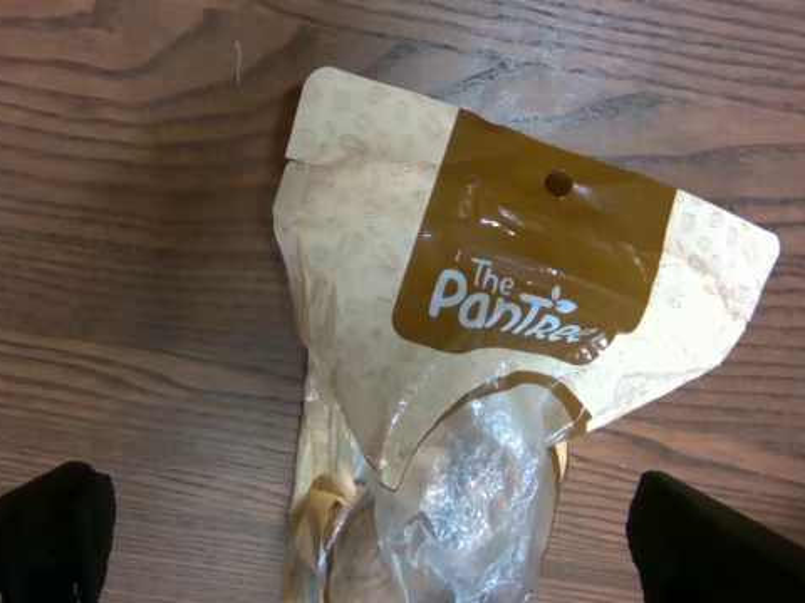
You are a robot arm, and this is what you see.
the packet side-to-side offset from the fingertips (millimetres; use signs: + is right): +44
the packet depth along approach from the gripper tips (millimetres): 63
Cam-frame fingertip up/down to face the packet: up
